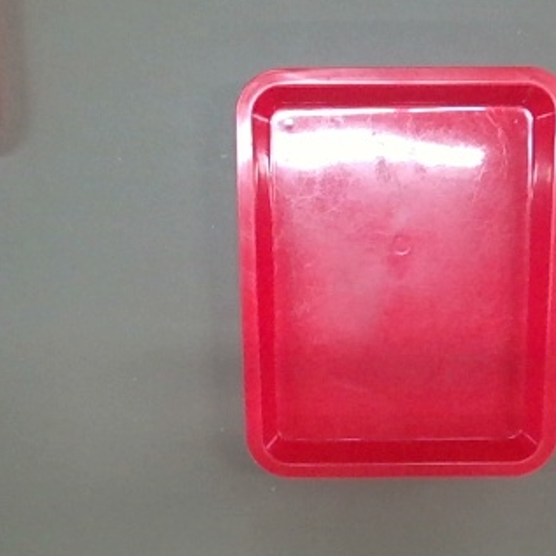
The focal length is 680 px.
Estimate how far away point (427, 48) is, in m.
0.548
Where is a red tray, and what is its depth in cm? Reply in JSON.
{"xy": [256, 270], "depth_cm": 55.2}
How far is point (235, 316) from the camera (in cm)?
58.9
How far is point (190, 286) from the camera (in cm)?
58.5
